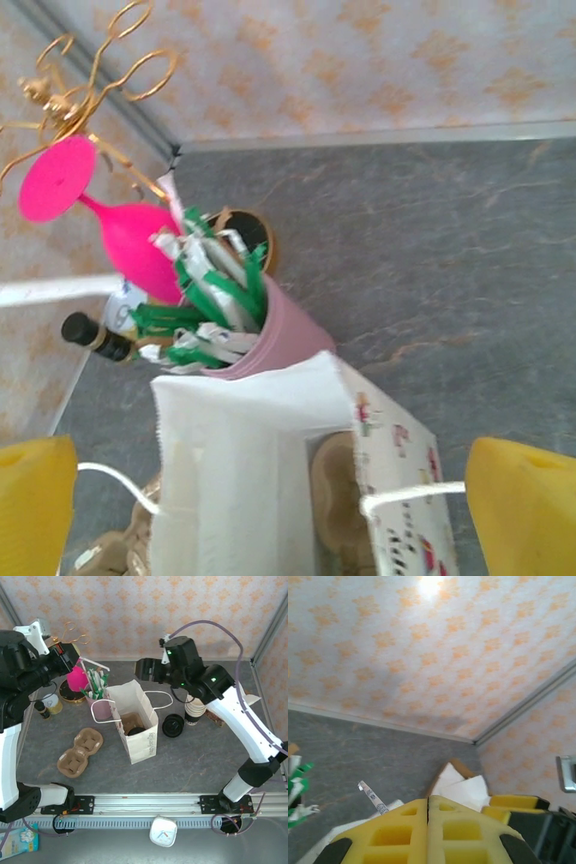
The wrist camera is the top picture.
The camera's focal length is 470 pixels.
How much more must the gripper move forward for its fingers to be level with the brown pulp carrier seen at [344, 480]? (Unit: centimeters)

It's 24.3 centimeters.

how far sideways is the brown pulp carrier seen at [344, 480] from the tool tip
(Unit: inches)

Around 2.7 inches right.

